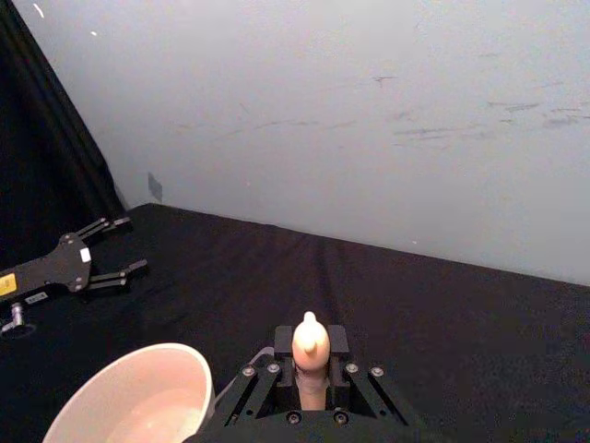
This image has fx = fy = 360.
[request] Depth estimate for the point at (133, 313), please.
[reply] Approximately 50.5 cm
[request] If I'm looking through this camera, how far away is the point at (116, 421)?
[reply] Approximately 31.6 cm
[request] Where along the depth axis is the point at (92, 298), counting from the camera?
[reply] Approximately 37.2 cm
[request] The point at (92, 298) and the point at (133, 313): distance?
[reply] Approximately 14.2 cm
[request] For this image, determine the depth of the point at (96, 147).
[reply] Approximately 91.9 cm
